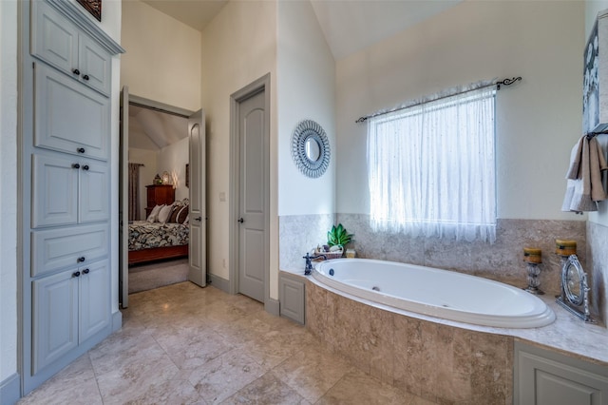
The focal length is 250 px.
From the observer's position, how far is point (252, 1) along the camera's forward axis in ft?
9.03

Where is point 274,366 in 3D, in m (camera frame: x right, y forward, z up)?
(-0.20, 1.67, -1.12)

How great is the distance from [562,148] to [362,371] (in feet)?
7.13

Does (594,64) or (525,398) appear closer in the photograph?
(525,398)

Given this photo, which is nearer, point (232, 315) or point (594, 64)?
point (594, 64)

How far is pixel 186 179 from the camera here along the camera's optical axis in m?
6.12

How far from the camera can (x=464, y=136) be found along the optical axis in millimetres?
2186

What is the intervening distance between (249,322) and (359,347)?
43.6 inches

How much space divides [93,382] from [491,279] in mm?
2946

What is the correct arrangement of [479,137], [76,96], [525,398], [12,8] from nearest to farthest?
[525,398]
[12,8]
[76,96]
[479,137]

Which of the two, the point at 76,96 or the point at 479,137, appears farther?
the point at 479,137

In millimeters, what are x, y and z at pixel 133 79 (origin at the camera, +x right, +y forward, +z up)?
(-2113, 3039, 1524)

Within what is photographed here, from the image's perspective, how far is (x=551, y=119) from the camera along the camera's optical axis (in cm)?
186

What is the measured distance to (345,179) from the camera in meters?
3.10

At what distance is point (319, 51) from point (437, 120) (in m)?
1.65

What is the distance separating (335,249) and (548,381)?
6.10 ft

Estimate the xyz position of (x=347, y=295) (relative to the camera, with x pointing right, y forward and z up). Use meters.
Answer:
(0.32, 1.80, -0.68)

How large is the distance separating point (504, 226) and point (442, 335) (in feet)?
4.09

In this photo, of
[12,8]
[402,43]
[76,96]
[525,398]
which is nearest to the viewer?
[525,398]

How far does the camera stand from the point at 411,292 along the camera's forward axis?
233cm

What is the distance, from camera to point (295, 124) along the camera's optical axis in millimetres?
2654

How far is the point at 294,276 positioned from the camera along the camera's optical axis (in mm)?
2309

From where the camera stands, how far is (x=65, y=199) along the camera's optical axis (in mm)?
1669
